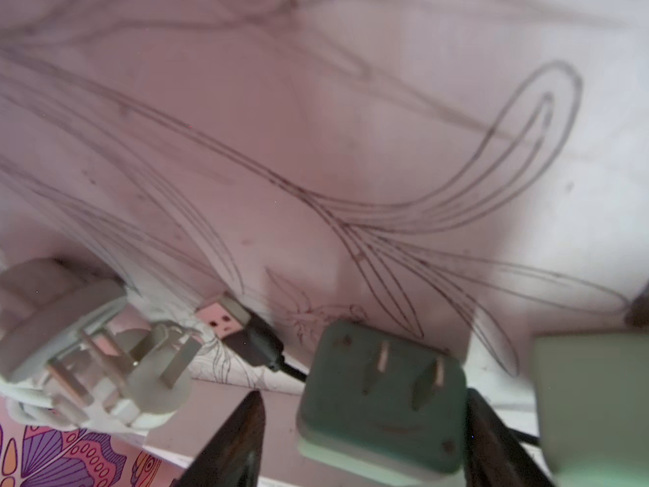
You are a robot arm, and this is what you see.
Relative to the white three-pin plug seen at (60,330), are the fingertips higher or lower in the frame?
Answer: Lower.
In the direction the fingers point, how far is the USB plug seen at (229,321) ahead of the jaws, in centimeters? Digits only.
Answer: 1.7
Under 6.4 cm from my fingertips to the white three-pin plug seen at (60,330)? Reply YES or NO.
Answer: NO.
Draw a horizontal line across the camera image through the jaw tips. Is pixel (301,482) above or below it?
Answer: Below.
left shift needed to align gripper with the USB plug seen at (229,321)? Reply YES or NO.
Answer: YES.
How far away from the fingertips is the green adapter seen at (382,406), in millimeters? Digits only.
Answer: 13
